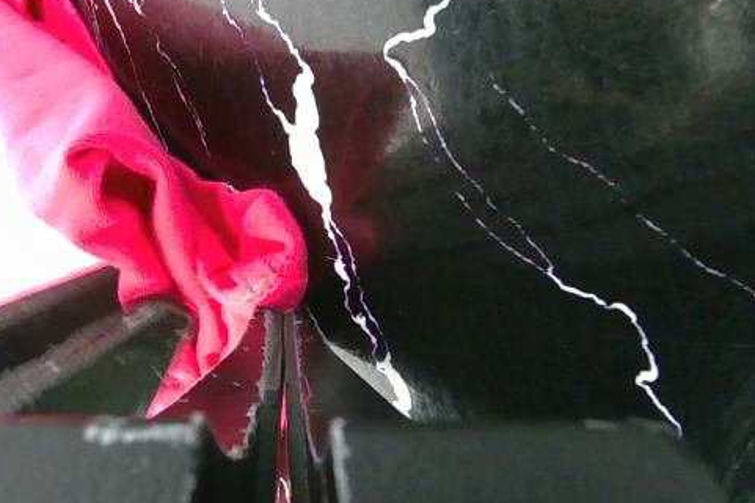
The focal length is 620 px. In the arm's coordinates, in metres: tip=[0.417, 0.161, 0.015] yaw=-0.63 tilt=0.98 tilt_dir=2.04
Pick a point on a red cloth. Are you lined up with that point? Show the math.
Red cloth: pixel (201, 244)
Spot straight below the gripper: (283, 314)
Offset right in the picture ≈ -0.016 m
Offset up in the picture ≈ 0.017 m
Picture right, in the arm's axes = (cos(yaw), sin(yaw)) = (cos(-0.63), sin(-0.63)) = (0.808, -0.589)
Picture up, in the arm's axes = (-sin(yaw), cos(yaw)) = (0.589, 0.808)
Move = offset right × picture right + offset up × picture up = -0.016 × (0.808, -0.589) + 0.017 × (0.589, 0.808) = (-0.003, 0.023) m
New position = tip + move = (0.417, 0.161) + (-0.003, 0.023) = (0.414, 0.184) m
Distance to move = √((-0.003)² + 0.023²) = 0.023 m
Lined up (within 0.02 m)? 0.023 ≥ 0.02, so no
